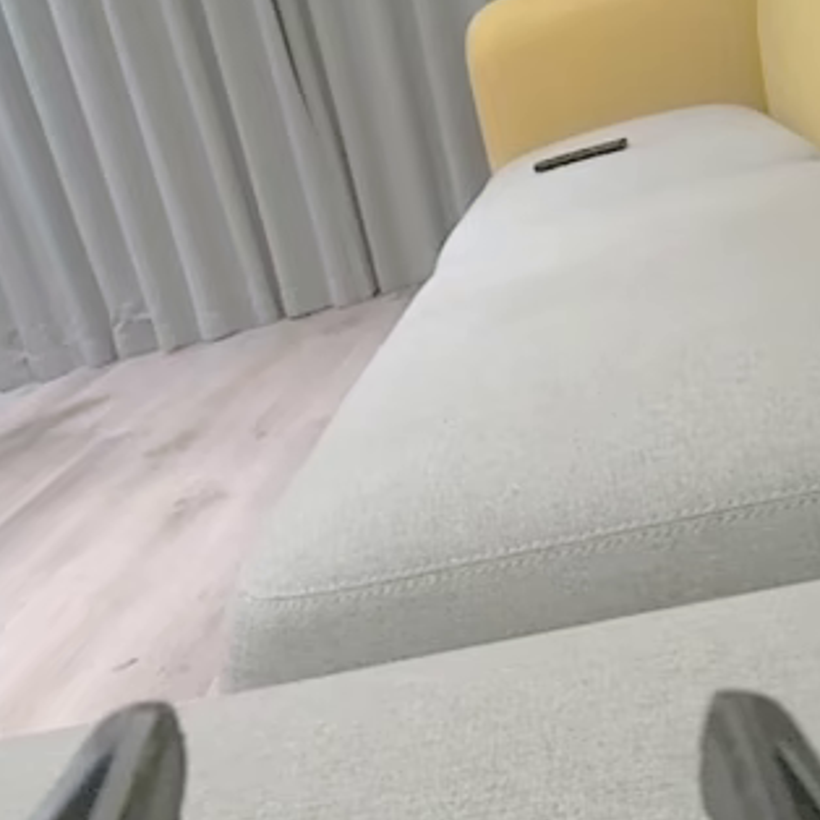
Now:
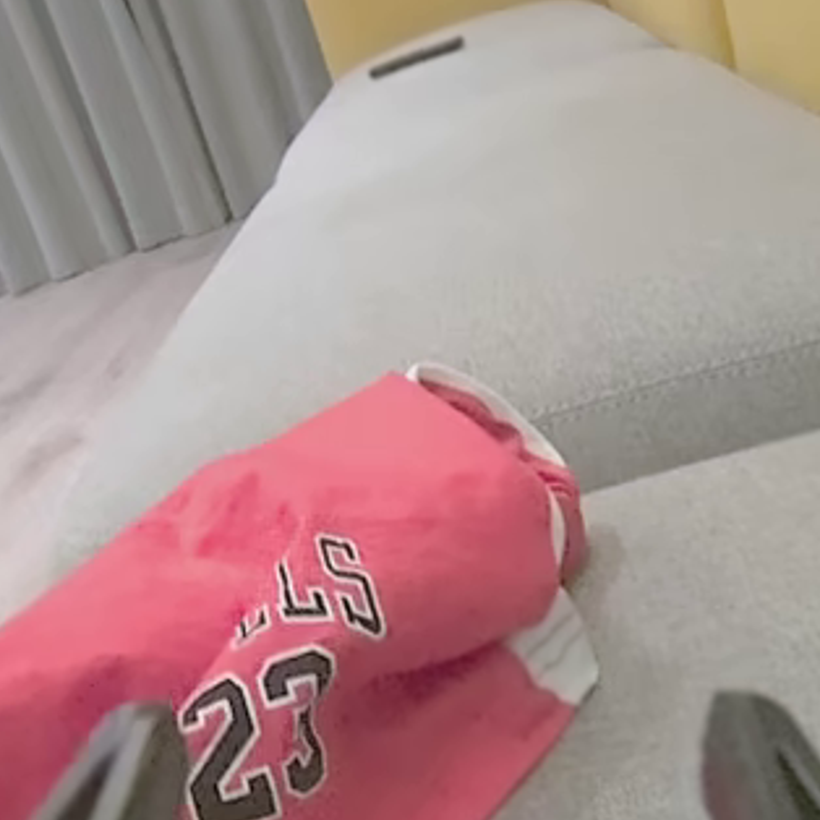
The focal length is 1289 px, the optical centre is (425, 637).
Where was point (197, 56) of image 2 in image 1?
[361, 137]
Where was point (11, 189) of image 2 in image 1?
[173, 252]
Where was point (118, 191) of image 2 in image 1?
[274, 259]
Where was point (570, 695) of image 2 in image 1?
hidden
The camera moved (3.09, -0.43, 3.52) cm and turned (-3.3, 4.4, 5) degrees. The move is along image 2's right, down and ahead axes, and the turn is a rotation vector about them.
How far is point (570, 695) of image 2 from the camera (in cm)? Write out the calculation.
Match in image 1: hidden, so can't triangulate
Depth: about 30.0 cm
